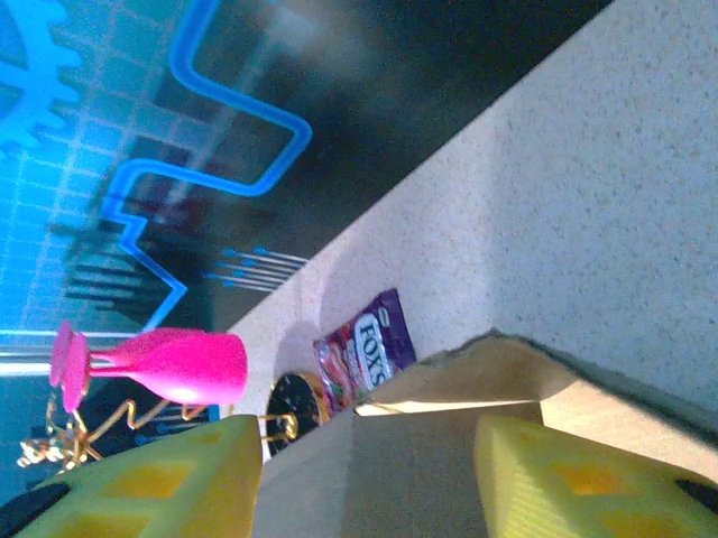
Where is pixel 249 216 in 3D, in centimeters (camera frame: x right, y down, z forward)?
(-14.0, -7.2, 55.5)

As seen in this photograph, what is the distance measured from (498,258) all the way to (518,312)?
0.186 ft

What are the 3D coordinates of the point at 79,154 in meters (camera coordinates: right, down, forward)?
(-0.268, -0.114, 0.413)

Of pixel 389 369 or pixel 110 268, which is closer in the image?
pixel 389 369

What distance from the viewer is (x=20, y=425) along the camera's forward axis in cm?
72.8

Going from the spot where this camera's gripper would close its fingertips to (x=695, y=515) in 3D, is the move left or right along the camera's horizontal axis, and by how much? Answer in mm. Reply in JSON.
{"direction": "right", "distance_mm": 41}

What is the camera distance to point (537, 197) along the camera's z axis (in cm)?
40.7

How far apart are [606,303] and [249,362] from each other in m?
0.618

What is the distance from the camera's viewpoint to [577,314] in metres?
0.367

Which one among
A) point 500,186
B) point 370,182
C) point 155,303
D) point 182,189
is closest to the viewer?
point 500,186

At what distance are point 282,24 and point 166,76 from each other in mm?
106

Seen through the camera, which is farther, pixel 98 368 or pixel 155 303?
pixel 155 303

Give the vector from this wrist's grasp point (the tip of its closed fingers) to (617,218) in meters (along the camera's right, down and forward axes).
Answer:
(0.206, -0.079, 0.258)

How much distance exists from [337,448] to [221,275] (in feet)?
1.938

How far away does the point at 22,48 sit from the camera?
317 millimetres

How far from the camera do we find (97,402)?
2.661 feet

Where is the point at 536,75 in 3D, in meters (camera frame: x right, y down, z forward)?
(0.170, -0.192, 0.421)

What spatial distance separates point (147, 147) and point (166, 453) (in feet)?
1.373

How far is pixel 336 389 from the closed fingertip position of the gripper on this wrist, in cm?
49.3

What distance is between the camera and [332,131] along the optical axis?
0.450 m

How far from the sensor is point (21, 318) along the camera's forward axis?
2.212 feet

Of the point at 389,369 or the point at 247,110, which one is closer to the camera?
the point at 247,110

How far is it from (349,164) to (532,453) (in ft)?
1.501

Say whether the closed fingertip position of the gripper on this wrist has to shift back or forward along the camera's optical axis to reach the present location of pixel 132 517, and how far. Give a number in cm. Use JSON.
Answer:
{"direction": "back", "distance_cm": 3.4}

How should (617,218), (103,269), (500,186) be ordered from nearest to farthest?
(617,218), (500,186), (103,269)

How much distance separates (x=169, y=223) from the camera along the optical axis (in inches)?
21.09

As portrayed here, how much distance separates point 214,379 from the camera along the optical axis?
475mm
